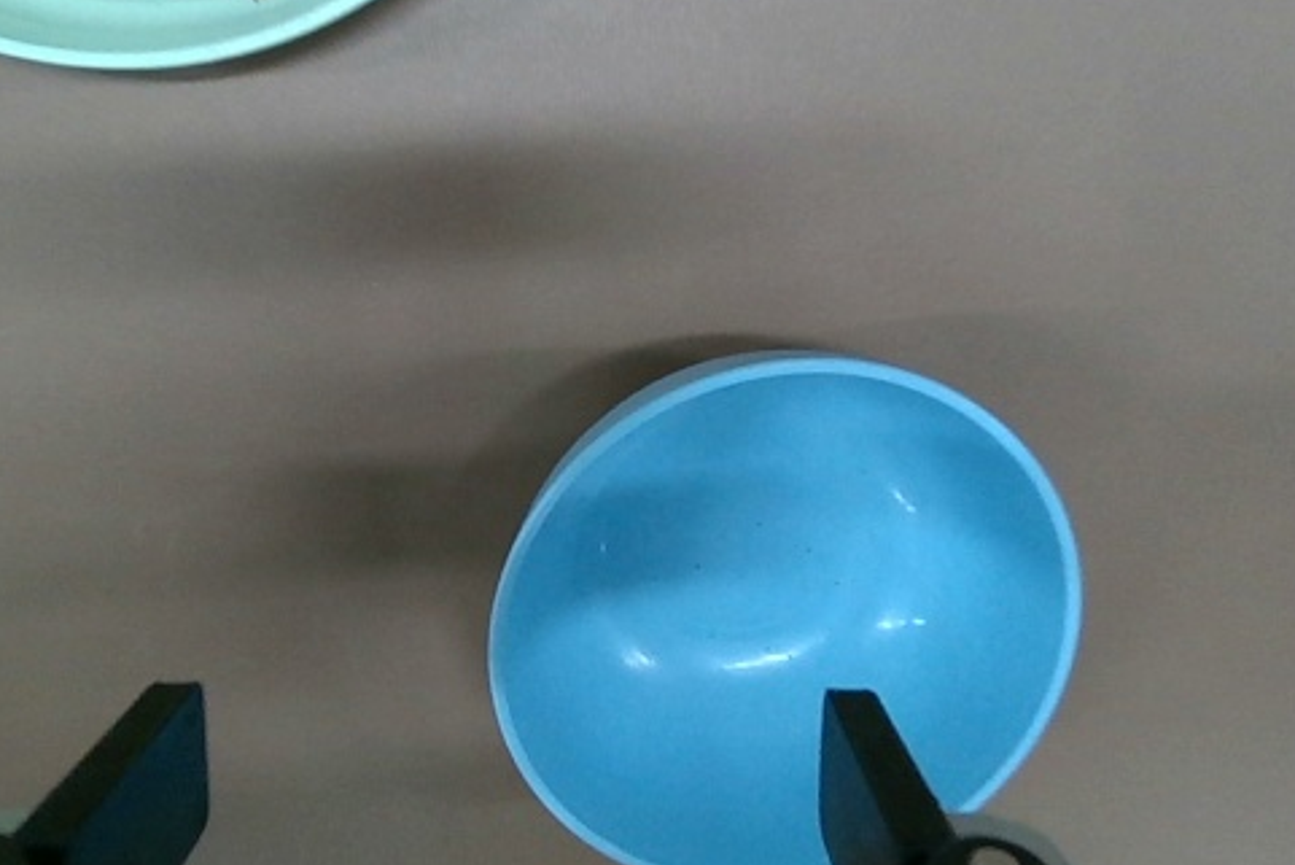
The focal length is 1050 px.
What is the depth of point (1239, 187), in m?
0.269
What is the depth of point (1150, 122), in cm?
26.3
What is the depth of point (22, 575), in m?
0.269
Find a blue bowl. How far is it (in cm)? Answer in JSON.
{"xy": [784, 586], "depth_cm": 27.8}
